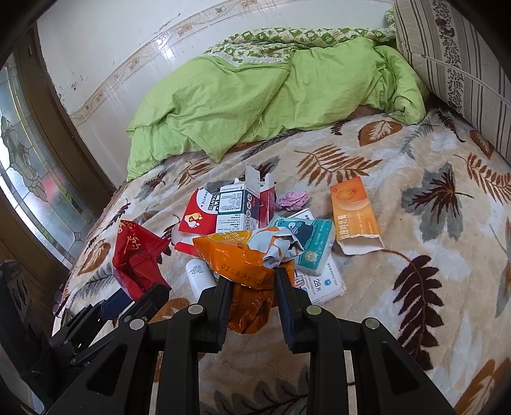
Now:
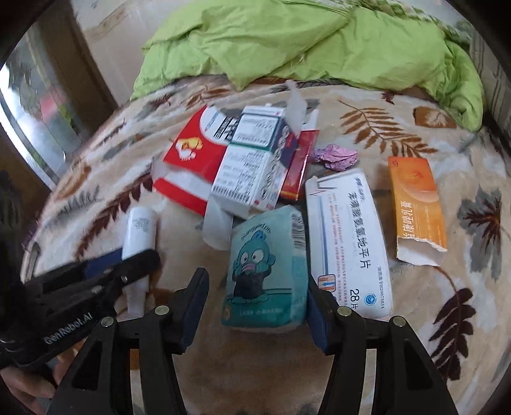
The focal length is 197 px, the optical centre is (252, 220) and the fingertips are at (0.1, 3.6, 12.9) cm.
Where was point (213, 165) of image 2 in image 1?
[211, 228]
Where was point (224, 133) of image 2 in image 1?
[214, 206]
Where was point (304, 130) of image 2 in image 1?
[262, 191]
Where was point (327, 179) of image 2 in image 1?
[287, 220]
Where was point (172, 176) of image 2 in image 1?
[186, 240]
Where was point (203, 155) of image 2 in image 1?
[204, 222]
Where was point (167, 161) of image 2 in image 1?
[181, 230]
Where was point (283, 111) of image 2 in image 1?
[244, 185]
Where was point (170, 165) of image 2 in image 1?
[183, 233]
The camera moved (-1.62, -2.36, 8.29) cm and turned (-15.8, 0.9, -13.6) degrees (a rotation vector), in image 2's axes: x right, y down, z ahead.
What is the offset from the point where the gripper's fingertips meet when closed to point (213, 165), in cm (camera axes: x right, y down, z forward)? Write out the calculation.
Same point in image 1: (211, 228)
Lens distortion: small
Corrected for the turn = (211, 228) rotated by (15.8, -0.9, 13.6) degrees = (212, 162)
Disparity in y = 162 - 165 = -3 px, too small to triangulate
Depth by eye ≈ 14.6 cm
Right of the camera ≈ -3.0 cm
Down from the camera ≈ -4.3 cm
Offset = (right, down, depth) - fingertips = (-3.0, -4.3, 14.6) - (0.1, 3.6, 12.9) = (-3.1, -7.9, 1.7) cm
If I closed now, would that point be between the fingertips? no
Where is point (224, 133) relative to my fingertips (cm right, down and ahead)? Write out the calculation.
Same point in image 1: (214, 206)
Lens distortion: small
Corrected for the turn = (214, 206) rotated by (15.8, -0.9, 13.6) degrees = (220, 139)
Disparity in y = 139 - 133 = 6 px, too small to triangulate
Depth by eye ≈ 15.3 cm
Right of the camera ≈ -2.3 cm
Down from the camera ≈ -7.3 cm
Offset = (right, down, depth) - fingertips = (-2.3, -7.3, 15.3) - (0.1, 3.6, 12.9) = (-2.4, -10.9, 2.4) cm
If I closed now, would that point be between the fingertips? no
